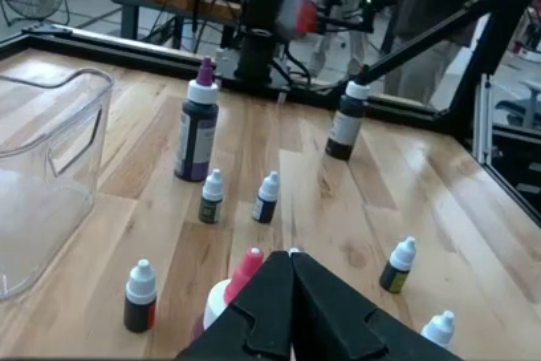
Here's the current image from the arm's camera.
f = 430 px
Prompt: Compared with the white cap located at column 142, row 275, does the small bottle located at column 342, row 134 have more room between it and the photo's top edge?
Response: No.

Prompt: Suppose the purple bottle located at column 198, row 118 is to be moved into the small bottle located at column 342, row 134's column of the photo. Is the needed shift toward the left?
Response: No.

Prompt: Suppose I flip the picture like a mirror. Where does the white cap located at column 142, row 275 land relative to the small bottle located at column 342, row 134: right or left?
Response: Right.

